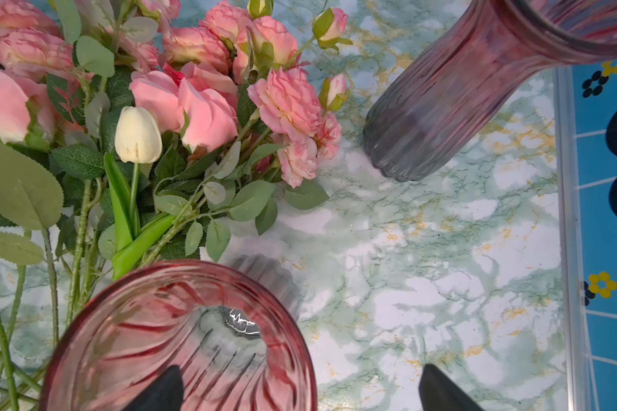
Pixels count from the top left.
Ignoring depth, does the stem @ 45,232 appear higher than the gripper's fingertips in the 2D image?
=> yes
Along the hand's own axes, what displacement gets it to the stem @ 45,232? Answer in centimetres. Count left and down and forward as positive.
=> [23.0, 2.1, 14.9]
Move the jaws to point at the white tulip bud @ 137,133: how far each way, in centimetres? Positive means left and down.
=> [13.3, -5.8]
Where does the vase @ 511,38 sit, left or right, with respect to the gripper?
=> right
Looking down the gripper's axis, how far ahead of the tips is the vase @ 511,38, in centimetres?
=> 10.5
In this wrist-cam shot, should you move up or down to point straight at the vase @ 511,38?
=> up
